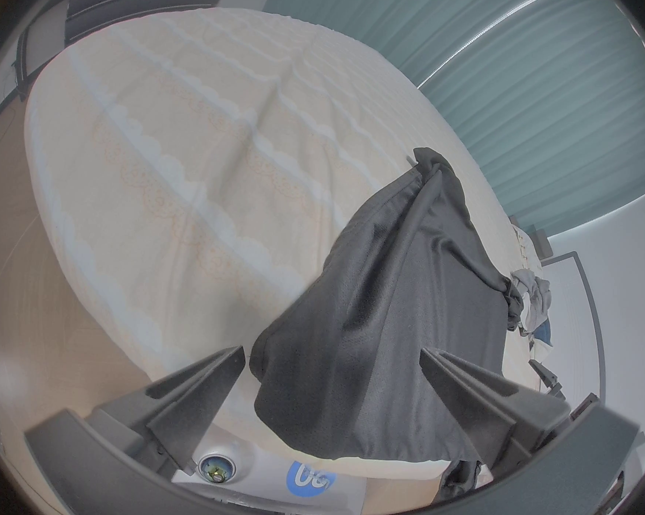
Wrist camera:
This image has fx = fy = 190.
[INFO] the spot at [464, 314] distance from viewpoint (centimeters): 21
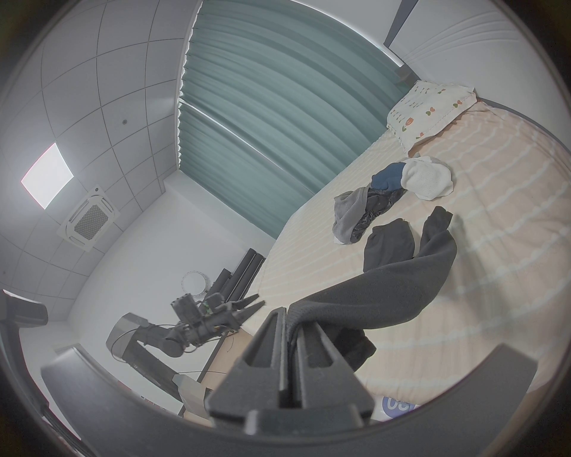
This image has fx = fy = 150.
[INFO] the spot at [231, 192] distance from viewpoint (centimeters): 282
